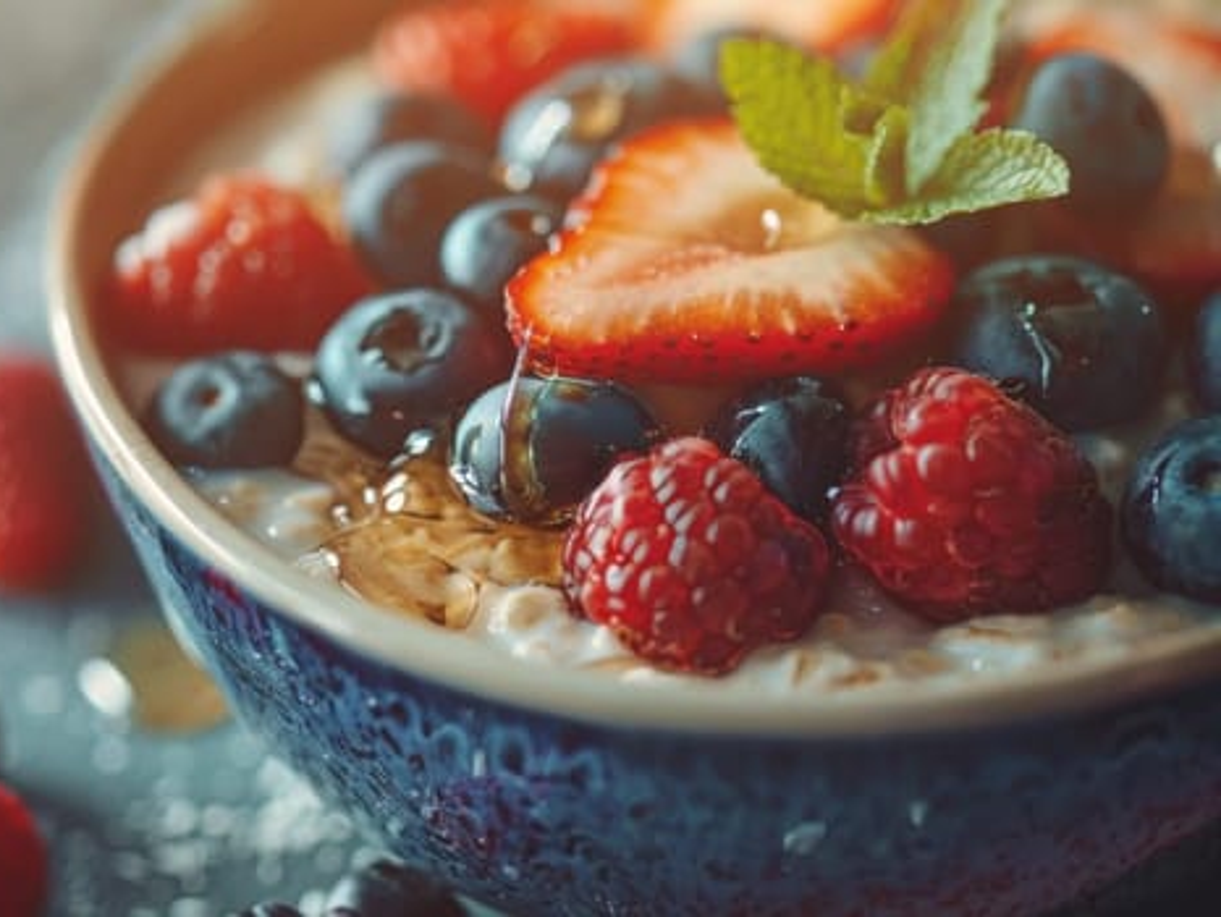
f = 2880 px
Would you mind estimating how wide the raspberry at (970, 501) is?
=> around 2.1 centimetres
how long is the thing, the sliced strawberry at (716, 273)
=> around 3.4 centimetres
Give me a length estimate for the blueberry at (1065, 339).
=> around 1.8 centimetres
